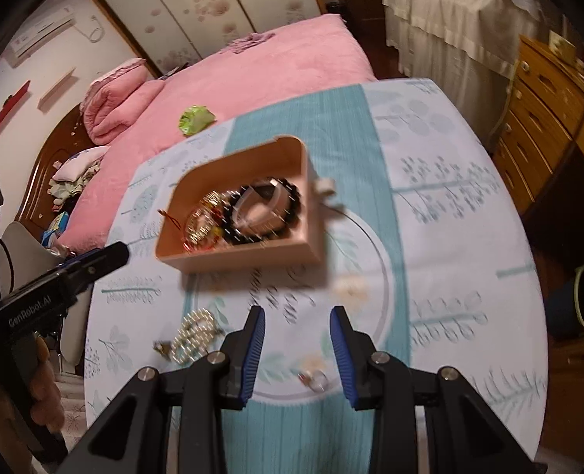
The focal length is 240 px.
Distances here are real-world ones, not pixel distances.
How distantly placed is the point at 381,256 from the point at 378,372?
138 millimetres

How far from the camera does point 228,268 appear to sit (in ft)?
0.77

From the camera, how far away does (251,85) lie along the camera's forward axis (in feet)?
2.45

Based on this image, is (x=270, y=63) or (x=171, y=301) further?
(x=270, y=63)

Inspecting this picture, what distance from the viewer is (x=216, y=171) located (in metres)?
0.28

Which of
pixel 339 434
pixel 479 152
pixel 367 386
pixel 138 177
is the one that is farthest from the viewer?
pixel 138 177

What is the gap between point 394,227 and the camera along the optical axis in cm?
20.3

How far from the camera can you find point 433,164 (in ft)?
0.71

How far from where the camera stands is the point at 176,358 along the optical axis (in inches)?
8.41

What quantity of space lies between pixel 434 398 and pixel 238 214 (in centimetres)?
23.8

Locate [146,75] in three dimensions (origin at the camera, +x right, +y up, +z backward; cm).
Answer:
(-130.1, 147.7, -146.1)

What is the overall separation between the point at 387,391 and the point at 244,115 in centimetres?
44.4

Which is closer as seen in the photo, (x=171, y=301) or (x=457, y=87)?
(x=171, y=301)

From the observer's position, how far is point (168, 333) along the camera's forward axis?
0.23m

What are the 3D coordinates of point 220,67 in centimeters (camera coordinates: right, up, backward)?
(-42.8, 101.2, -110.3)

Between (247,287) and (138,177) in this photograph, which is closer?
(247,287)

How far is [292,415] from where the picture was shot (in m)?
0.15

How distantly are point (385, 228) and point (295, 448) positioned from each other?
212mm

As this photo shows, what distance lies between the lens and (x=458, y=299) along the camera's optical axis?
0.15m

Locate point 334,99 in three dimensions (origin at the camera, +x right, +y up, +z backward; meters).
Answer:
(0.065, 0.216, -0.325)

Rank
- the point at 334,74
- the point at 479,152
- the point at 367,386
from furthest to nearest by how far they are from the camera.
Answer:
the point at 334,74 > the point at 479,152 > the point at 367,386

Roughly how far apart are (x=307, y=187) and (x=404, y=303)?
0.13 metres

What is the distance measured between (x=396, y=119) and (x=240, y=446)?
41.0 centimetres
